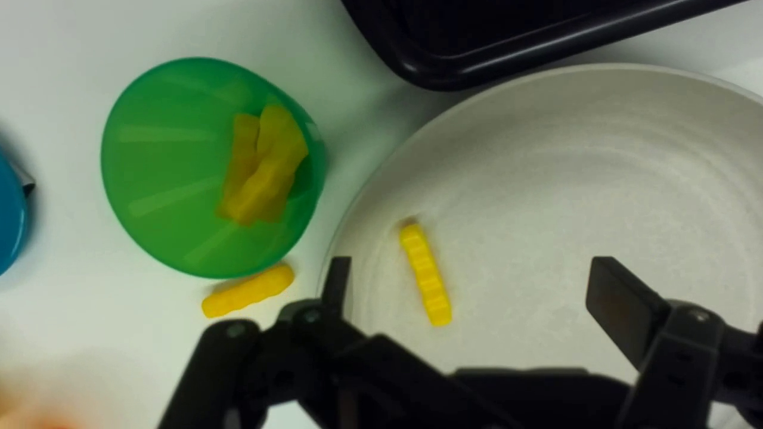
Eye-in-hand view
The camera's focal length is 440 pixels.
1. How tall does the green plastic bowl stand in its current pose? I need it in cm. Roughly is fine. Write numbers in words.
eight centimetres
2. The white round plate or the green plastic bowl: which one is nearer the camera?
the green plastic bowl
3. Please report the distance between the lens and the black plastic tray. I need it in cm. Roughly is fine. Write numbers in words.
twenty-one centimetres
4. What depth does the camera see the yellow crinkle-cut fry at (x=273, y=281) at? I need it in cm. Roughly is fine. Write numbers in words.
twenty-four centimetres
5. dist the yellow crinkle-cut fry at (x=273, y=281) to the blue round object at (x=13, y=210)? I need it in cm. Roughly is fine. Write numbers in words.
fifteen centimetres
